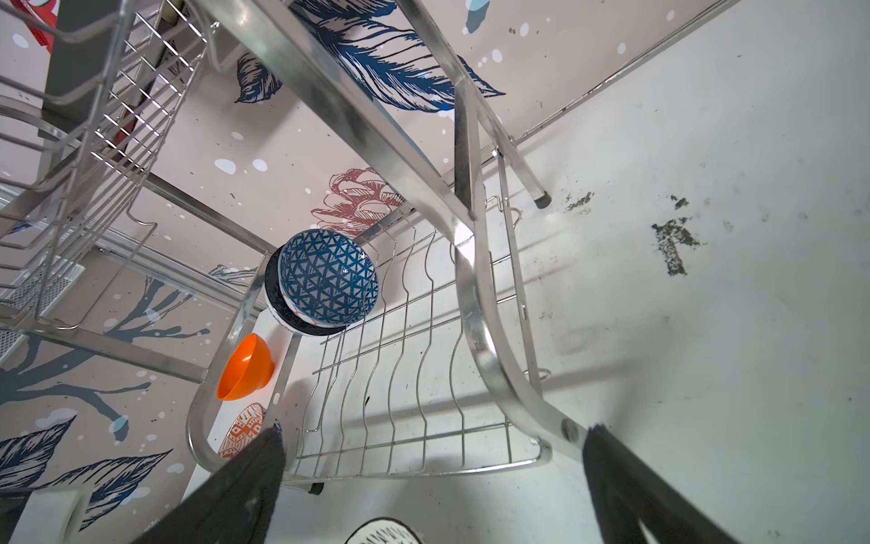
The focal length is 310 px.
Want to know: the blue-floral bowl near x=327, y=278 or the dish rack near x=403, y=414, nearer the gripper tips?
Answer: dish rack
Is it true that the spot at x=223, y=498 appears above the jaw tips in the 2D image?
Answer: no
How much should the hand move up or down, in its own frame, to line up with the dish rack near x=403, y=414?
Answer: 182 mm down
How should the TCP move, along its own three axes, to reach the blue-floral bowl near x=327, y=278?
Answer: 133 mm to the left, 103 mm down, 288 mm forward
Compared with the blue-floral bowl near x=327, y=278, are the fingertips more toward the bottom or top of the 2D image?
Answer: bottom
